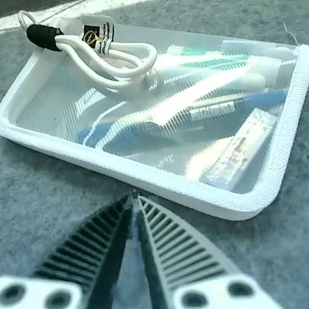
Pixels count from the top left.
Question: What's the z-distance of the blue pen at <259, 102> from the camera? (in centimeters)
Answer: 19.0 cm.

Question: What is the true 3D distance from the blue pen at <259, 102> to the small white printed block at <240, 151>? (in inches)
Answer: 1.5 in.

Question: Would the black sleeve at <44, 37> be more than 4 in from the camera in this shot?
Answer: Yep.

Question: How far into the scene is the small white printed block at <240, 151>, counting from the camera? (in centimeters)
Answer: 17.6 cm.

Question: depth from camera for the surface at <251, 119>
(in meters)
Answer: 0.184 m.

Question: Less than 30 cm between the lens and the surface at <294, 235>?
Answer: Yep.

